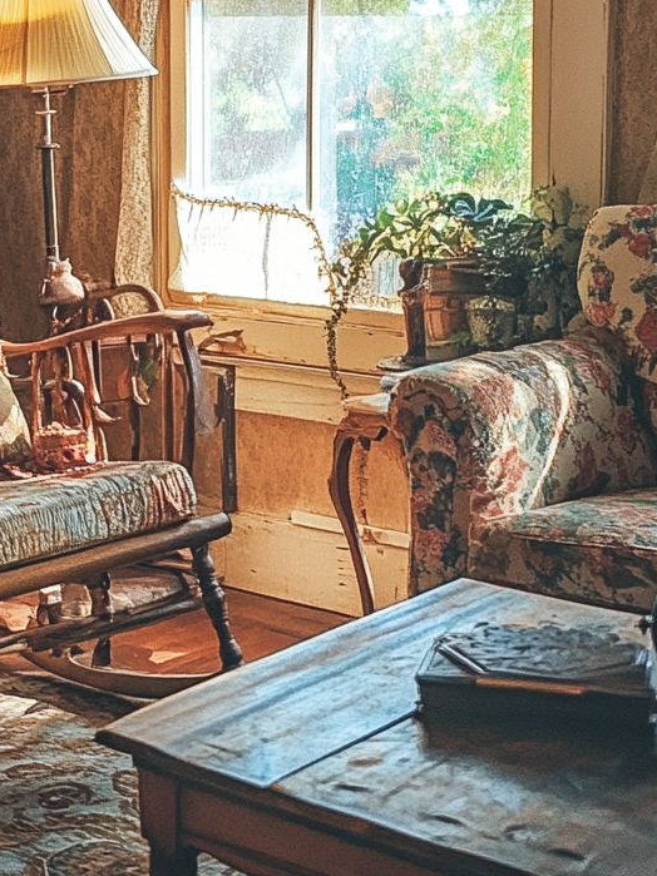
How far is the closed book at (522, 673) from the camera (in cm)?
197.5
